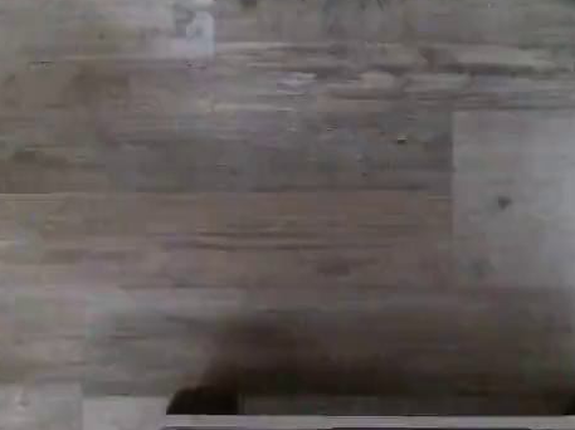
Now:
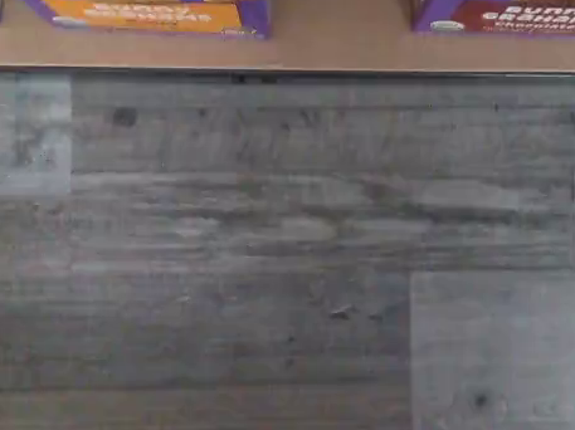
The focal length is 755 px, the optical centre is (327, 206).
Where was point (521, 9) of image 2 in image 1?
out of view
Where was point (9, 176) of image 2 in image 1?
[171, 43]
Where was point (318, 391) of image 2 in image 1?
[386, 195]
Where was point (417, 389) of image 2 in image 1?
[456, 194]
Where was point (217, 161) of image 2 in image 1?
[314, 32]
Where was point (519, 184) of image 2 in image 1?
[533, 46]
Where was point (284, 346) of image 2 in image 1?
[362, 163]
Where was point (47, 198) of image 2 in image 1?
[197, 58]
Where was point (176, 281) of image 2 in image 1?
[286, 116]
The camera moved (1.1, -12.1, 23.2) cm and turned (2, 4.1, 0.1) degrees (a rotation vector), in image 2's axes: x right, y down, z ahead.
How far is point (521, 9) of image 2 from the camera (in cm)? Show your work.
Match in image 1: out of view, so can't triangulate
Depth by eye ≈ 43.4 cm
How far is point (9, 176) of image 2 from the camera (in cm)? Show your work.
Match in image 1: (171, 43)
Lens distortion: small
Corrected for the turn = (171, 43) rotated by (-2, -4.1, -0.1) degrees = (115, 68)
Shift in y = 68 - 176 = -108 px
Pixels from centre = 68 - 206 = -138 px
Depth = (focal length × move down - pixels from centre × move ahead) / shift = (755 × (-12.1) - (-138) × 23.2) / (-108) = (-9135.5 - (-3201.6)) / (-108) = -5933.9 / (-108) = 54.9 cm
